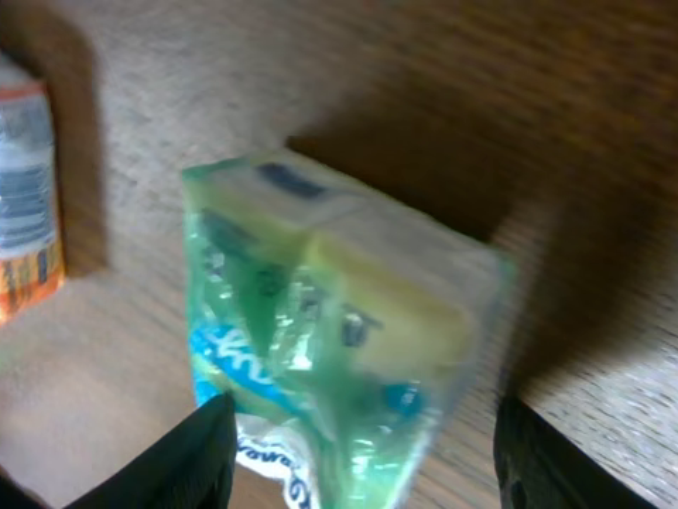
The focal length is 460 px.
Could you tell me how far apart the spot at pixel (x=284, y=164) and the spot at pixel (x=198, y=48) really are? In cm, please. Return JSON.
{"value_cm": 2.9}
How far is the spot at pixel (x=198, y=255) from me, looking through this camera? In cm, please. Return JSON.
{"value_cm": 7.7}
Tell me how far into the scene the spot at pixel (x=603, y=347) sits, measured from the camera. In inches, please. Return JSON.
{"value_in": 3.1}
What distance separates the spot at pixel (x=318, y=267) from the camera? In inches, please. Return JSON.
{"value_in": 2.6}
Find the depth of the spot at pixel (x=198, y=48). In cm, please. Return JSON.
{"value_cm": 8.9}
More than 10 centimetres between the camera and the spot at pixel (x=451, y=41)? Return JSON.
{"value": false}
